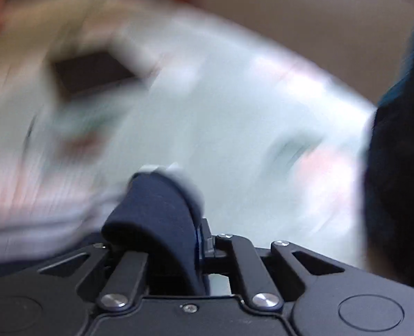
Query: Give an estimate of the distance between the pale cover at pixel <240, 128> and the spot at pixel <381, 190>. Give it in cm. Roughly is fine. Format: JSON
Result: {"value_cm": 24}
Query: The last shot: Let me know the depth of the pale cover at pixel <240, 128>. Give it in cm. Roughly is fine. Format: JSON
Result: {"value_cm": 42}
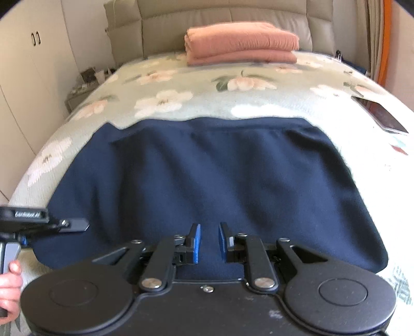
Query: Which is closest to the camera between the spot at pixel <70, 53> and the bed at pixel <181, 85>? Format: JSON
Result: {"value": "bed at pixel <181, 85>"}
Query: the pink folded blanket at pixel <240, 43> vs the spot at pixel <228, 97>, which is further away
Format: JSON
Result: {"value": "pink folded blanket at pixel <240, 43>"}
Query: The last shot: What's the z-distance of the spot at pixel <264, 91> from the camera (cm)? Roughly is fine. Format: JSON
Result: {"value_cm": 62}
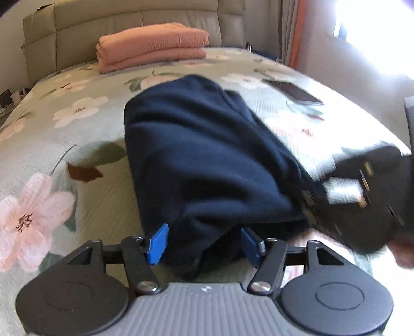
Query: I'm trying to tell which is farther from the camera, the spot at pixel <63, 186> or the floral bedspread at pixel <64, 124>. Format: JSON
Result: {"value": "floral bedspread at pixel <64, 124>"}
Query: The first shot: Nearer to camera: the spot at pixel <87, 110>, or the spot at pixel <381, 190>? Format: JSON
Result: {"value": "spot at pixel <381, 190>"}
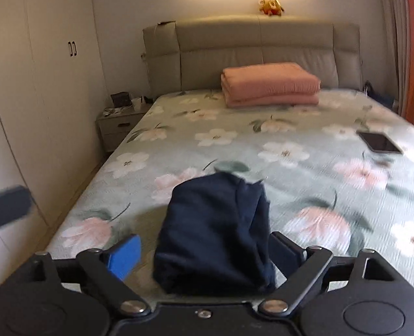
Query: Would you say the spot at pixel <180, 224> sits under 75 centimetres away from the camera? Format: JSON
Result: {"value": true}
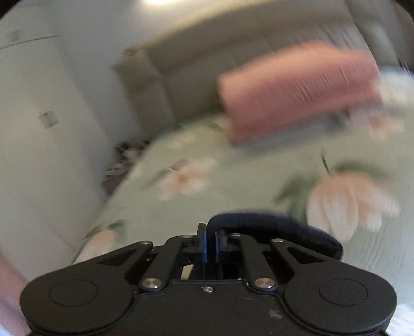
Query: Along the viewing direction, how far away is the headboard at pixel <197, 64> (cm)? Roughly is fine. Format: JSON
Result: {"value_cm": 96}
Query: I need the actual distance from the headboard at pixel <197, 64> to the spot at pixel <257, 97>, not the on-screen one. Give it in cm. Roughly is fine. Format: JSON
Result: {"value_cm": 63}
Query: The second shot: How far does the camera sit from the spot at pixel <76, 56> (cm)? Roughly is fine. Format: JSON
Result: {"value_cm": 127}
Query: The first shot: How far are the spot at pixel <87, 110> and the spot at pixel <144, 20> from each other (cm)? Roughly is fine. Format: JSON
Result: {"value_cm": 56}
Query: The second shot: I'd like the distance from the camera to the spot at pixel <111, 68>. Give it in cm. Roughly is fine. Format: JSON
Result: {"value_cm": 142}
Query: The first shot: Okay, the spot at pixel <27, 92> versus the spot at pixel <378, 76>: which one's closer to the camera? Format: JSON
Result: {"value": "spot at pixel <27, 92>"}
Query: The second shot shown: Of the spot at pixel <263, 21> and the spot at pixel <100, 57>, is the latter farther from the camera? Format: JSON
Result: {"value": true}
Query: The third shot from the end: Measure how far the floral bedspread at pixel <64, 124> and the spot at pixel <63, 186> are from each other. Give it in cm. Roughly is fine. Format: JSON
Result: {"value_cm": 28}
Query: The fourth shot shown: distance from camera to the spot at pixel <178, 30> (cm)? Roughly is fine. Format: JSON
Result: {"value_cm": 181}
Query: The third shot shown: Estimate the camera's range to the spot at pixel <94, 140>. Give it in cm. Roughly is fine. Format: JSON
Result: {"value_cm": 37}
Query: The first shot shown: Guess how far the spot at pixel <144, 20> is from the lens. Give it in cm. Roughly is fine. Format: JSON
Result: {"value_cm": 76}
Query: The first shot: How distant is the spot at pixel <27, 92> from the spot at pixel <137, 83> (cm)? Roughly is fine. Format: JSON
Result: {"value_cm": 22}
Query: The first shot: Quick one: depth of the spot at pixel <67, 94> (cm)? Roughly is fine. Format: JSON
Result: {"value_cm": 41}
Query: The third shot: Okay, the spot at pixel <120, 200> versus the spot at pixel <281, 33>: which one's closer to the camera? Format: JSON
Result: {"value": "spot at pixel <120, 200>"}
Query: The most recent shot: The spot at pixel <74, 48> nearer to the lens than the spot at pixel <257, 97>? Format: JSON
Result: {"value": false}
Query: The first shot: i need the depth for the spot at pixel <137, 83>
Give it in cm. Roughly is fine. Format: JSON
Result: {"value_cm": 46}
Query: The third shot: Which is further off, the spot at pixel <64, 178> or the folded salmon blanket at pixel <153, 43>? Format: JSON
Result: {"value": "folded salmon blanket at pixel <153, 43>"}
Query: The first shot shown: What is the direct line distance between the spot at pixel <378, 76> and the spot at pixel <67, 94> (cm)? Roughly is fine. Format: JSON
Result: {"value_cm": 139}
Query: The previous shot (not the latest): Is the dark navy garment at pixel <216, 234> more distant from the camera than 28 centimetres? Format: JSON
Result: {"value": true}
